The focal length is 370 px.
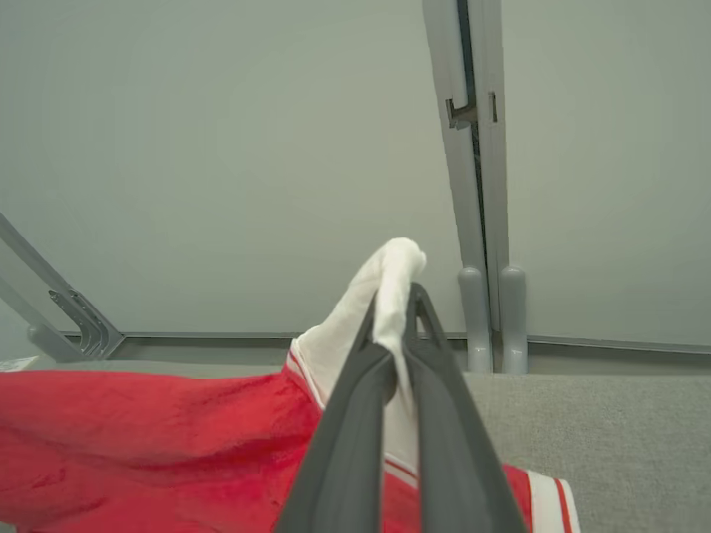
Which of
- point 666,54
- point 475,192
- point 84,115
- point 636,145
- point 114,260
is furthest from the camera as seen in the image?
point 114,260

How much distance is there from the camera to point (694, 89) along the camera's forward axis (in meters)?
0.350

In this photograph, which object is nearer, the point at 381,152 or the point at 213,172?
the point at 381,152

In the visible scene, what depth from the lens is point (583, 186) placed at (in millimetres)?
452

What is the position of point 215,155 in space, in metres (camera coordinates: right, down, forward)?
(-0.217, -0.172, 0.584)

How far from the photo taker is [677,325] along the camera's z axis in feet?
1.770

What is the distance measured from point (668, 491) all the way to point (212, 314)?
2.739 feet

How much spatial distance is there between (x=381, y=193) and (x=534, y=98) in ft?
0.784

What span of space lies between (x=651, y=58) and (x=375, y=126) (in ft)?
1.039

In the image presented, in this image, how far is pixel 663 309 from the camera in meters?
0.528

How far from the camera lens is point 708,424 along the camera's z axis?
0.699 feet

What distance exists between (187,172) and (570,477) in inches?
25.16

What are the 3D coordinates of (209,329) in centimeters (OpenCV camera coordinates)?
(-34.4, 14.9, 89.8)

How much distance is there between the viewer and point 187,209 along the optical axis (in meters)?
0.671

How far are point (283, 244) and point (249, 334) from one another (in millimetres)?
308

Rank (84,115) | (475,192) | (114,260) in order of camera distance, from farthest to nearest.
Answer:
(114,260)
(84,115)
(475,192)

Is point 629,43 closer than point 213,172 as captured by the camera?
Yes

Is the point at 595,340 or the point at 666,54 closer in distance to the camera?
the point at 666,54

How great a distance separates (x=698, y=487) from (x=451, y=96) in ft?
1.406

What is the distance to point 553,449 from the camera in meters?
0.229

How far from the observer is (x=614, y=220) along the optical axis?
0.466m

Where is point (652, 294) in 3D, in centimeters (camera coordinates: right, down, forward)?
(45.6, 4.3, 52.0)

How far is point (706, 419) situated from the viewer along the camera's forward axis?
8.49 inches
